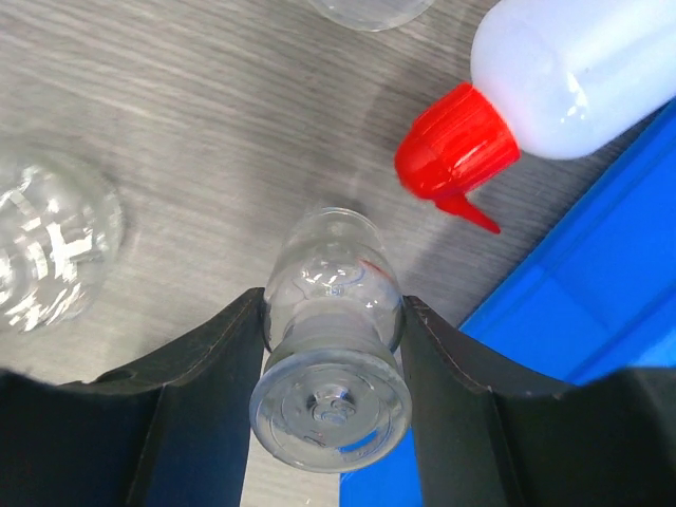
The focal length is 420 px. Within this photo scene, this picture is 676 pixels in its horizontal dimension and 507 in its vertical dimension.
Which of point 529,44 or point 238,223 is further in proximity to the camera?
point 238,223

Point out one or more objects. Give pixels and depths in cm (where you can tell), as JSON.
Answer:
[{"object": "red-capped bottle", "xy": [559, 63], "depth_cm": 11.9}, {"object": "small glass flask", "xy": [330, 354]}]

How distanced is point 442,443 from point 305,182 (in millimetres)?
130

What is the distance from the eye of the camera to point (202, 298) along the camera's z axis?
0.210 metres

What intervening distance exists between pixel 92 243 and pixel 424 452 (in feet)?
0.513

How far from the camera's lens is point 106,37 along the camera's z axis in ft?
0.528

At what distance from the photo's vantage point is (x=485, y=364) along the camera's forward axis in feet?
0.268

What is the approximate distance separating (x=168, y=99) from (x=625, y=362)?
187 millimetres

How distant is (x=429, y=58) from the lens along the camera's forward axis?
6.46 inches

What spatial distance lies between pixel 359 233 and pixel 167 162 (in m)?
0.092

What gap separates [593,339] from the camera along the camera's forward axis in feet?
0.415

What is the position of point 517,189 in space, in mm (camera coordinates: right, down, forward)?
(80, -29, 186)

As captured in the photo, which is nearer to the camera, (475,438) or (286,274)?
(475,438)

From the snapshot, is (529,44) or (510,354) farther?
(510,354)

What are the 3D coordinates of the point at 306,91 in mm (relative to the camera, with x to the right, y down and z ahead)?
(-13, -66, 169)

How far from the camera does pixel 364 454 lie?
0.104 m

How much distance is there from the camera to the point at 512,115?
130 millimetres

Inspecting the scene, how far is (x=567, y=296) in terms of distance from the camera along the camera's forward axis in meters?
0.144
